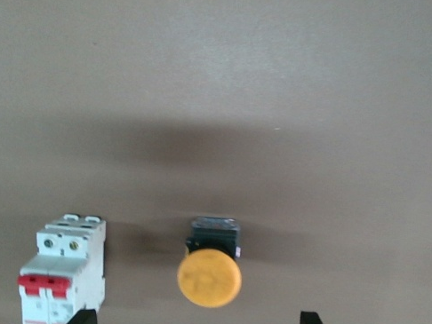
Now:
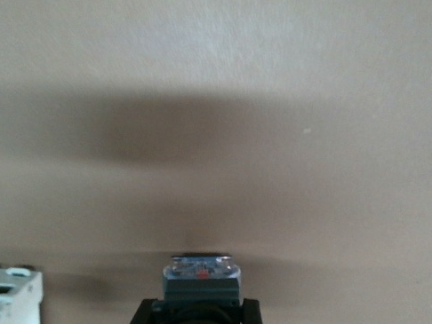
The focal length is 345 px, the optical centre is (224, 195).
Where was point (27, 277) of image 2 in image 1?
[98, 222]
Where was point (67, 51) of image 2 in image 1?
[129, 81]
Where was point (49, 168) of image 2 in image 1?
[114, 152]
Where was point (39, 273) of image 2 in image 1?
[104, 222]
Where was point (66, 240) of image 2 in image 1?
[122, 200]
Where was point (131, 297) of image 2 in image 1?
[162, 240]
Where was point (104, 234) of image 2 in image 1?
[147, 196]
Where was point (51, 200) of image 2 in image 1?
[114, 173]
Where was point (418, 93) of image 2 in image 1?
[347, 105]
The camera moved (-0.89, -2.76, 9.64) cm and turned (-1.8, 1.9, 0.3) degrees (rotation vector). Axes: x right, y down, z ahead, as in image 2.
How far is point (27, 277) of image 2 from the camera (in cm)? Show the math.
Match in image 1: (98, 222)
Lens distortion: small
Without the rotation = (98, 222) rotated by (1.8, -1.9, -0.3) degrees = (85, 212)
Shift in y = 212 - 277 = -65 px
Pixels from centre = 212 - 195 = 17 px
Depth = (focal length × move down - pixels from centre × move ahead) / shift = (345 × (-2.76) - 17 × 9.64) / (-65) = (-952.2 - 163.88) / (-65) = -1116.08 / (-65) = 17.2 cm
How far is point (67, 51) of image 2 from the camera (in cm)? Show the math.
Match in image 1: (129, 81)
Lens distortion: small
Without the rotation = (129, 81) rotated by (1.8, -1.9, -0.3) degrees = (115, 68)
Shift in x = 115 - 67 = 48 px
Pixels from centre = 115 - 224 = -109 px
Depth = (focal length × move right - pixels from centre × move ahead) / shift = (345 × (-0.89) - (-109) × 9.64) / 48 = (-307.05 - (-1050.76)) / 48 = 743.71 / 48 = 15.5 cm
